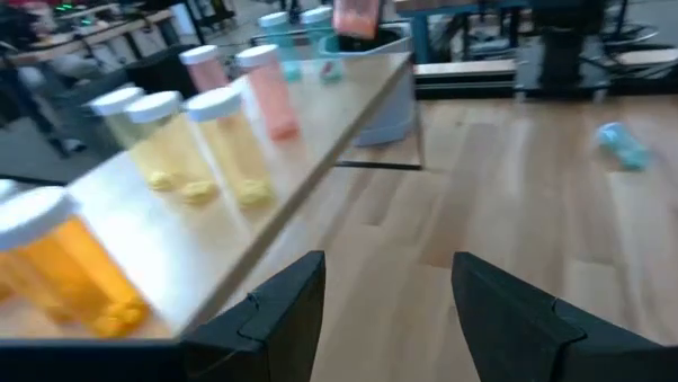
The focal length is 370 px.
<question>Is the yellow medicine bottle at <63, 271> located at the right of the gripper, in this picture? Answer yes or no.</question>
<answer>No.</answer>
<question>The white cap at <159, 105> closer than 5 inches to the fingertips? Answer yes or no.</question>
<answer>No.</answer>
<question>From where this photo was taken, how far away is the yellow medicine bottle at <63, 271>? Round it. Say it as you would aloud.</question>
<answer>Five inches.</answer>
